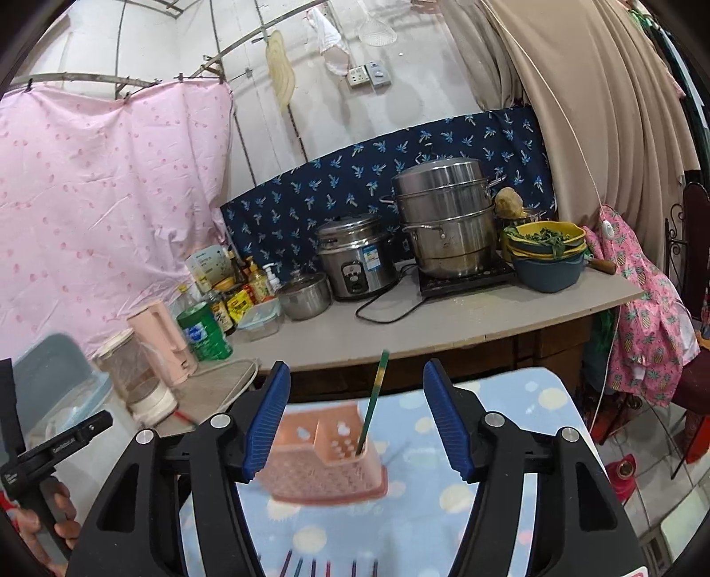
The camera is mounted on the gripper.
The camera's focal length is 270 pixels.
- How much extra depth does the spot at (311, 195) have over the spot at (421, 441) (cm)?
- Roughly 67.7 cm.
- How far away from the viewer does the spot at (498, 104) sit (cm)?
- Approximately 79.2 cm.
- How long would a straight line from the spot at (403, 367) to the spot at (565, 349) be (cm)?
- Estimated: 49.9 cm.
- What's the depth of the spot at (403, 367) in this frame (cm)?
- Roughly 63.8 cm from the viewpoint.
